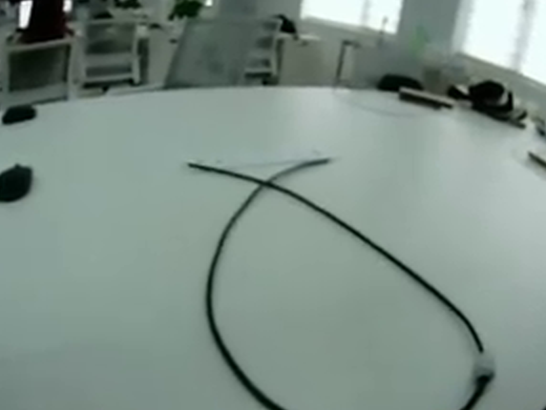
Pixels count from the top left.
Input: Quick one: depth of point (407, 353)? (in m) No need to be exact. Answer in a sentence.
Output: The distance between the lens and point (407, 353) is 0.35 meters.
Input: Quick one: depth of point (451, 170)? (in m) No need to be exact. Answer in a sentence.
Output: The distance between the lens and point (451, 170) is 0.81 meters.
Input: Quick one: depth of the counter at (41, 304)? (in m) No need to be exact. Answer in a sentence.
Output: The distance between the lens and the counter at (41, 304) is 0.36 meters.
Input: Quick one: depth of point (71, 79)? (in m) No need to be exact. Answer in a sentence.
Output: The distance between the lens and point (71, 79) is 2.00 meters.
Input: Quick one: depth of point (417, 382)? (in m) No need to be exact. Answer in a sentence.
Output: The distance between the lens and point (417, 382) is 0.32 meters.
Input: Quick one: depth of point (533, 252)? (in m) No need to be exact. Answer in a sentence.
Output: The distance between the lens and point (533, 252) is 0.54 meters.
